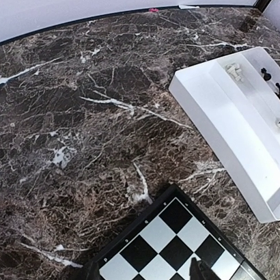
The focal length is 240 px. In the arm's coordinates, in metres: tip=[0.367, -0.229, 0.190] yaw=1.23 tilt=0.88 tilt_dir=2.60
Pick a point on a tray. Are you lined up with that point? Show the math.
Tray: at (228, 124)
Where the gripper would land if it went straight down: (109, 260)
Error right in the image ≈ 0.184 m
Error up in the image ≈ 0.198 m
Image right, in the arm's axes = (cos(yaw), sin(yaw)) = (cos(1.23), sin(1.23)) = (0.334, 0.942)
Image up, in the arm's axes = (-sin(yaw), cos(yaw)) = (-0.942, 0.334)
Move = error right × image right + error up × image up = 0.184 × (0.334, 0.942) + 0.198 × (-0.942, 0.334) = (-0.125, 0.239) m
Target = tip + move = (0.367, -0.229) + (-0.125, 0.239) = (0.242, 0.010) m
Length of the move = √((-0.125)² + 0.239²) = 0.270 m
Lined up (within 0.02 m)? 0.270 ≥ 0.02, so no
